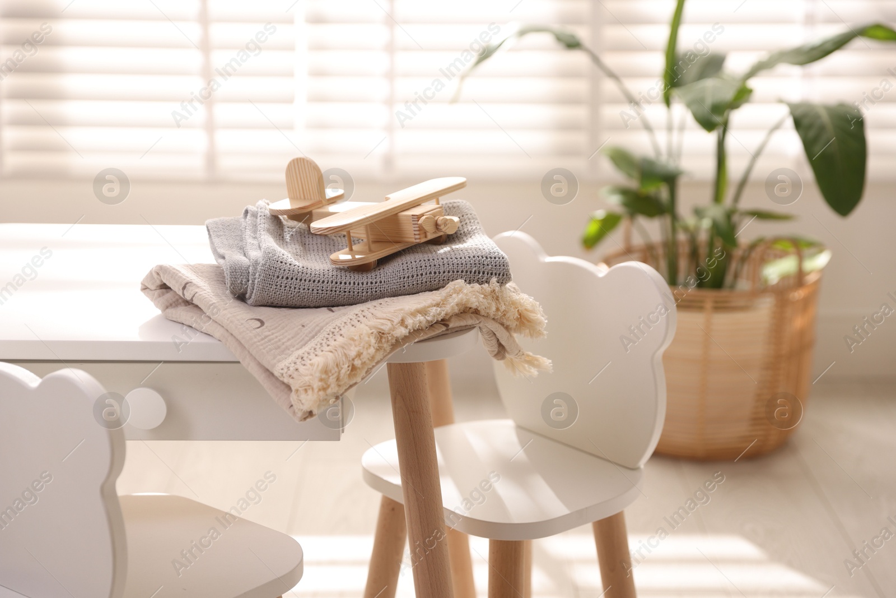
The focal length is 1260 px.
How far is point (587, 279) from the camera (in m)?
1.253
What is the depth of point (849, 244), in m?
2.366
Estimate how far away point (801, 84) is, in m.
2.256
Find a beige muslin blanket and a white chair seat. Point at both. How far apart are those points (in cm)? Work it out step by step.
Beige muslin blanket: pixel (341, 332), depth ≈ 98.9 cm
White chair seat: pixel (519, 487), depth ≈ 118.6 cm
Gap across the image ≈ 21.3 cm
Depth gap = 118.6 - 98.9 = 19.7 cm
Distance = √(gap across the image² + depth gap²) = √(21.3² + 19.7²) = 29.0 cm
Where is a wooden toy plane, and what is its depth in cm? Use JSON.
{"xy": [367, 217], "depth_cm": 105.1}
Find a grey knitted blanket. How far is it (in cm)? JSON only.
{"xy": [321, 283], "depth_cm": 104.8}
